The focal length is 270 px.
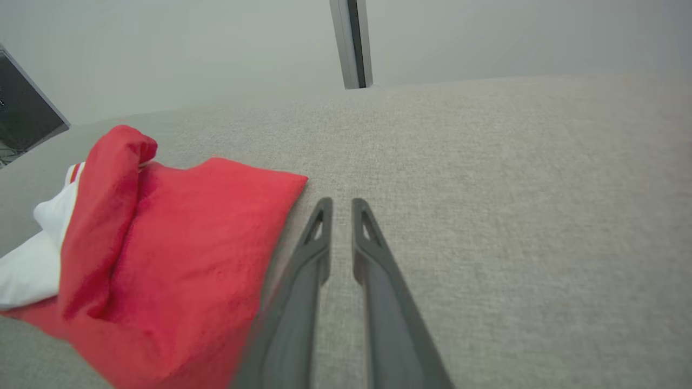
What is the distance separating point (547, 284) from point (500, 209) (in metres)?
0.050

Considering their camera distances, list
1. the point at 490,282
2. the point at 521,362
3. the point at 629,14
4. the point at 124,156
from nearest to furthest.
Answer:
1. the point at 521,362
2. the point at 490,282
3. the point at 124,156
4. the point at 629,14

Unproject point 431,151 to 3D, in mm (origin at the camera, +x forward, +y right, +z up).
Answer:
(214, 70, 33)

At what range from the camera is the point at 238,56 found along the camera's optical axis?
63.4 cm

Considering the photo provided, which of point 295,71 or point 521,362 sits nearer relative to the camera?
point 521,362

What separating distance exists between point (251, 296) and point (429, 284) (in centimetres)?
9.0

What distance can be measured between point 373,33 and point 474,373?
2.025ft

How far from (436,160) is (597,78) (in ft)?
0.802

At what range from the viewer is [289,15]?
1.830ft

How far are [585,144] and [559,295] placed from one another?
0.449 feet

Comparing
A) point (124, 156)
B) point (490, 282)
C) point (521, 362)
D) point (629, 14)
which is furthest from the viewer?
point (629, 14)

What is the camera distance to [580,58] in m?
0.522

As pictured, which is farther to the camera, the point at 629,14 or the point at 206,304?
the point at 629,14

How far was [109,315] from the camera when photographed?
0.394 ft

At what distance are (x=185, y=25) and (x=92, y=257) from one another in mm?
669

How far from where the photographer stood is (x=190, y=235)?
0.142 meters

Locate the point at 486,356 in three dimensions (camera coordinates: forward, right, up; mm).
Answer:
(112, 61, -71)

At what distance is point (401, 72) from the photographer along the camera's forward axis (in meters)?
0.615

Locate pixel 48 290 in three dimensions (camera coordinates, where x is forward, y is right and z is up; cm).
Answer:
(15.3, -18.1, -6.1)

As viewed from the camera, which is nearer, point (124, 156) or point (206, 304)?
point (206, 304)

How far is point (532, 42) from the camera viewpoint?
0.523m

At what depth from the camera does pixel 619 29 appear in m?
0.476

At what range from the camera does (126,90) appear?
74.5cm
